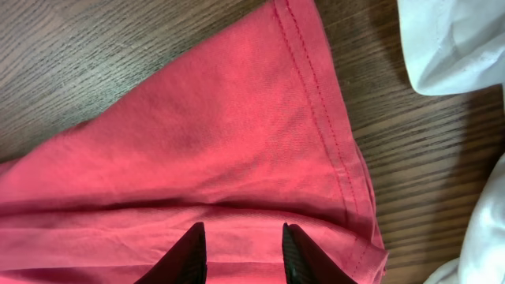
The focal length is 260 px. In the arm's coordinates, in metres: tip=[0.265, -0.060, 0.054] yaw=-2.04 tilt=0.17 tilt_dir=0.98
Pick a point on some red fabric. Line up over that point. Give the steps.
Red fabric: at (219, 149)
Where the gripper would land: (267, 160)
Gap right in the image: about -0.029 m
Gap up in the image: about 0.006 m
Image right, in the arm's axes = (cos(yaw), sin(yaw)) = (cos(-2.04), sin(-2.04)) = (-0.452, -0.892)
Image up, in the arm's axes = (-sin(yaw), cos(yaw)) = (0.892, -0.452)
Move = gap right * image right + gap up * image up = -0.029 * (-0.452, -0.892) + 0.006 * (0.892, -0.452) = (0.018, 0.023) m
Goal = tip + move = (0.265, -0.060) + (0.018, 0.023) = (0.283, -0.037) m
Distance to move = sqrt(0.018^2 + 0.023^2) = 0.029 m
Lined up already (within 0.02 m)? 0.029 >= 0.02, so no
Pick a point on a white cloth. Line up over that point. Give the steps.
White cloth: at (453, 28)
Where the gripper would land: (267, 160)
Gap right in the image: about 0.078 m
Gap up in the image: about 0.072 m
Image right, in the arm's axes = (cos(yaw), sin(yaw)) = (cos(-2.04), sin(-2.04)) = (-0.452, -0.892)
Image up, in the arm's axes = (-sin(yaw), cos(yaw)) = (0.892, -0.452)
Move = gap right * image right + gap up * image up = 0.078 * (-0.452, -0.892) + 0.072 * (0.892, -0.452) = (0.029, -0.102) m
Goal = tip + move = (0.265, -0.060) + (0.029, -0.102) = (0.294, -0.162) m
Distance to move = sqrt(0.029^2 + (-0.102)^2) = 0.106 m
Lined up already (within 0.02 m)? 0.106 >= 0.02, so no
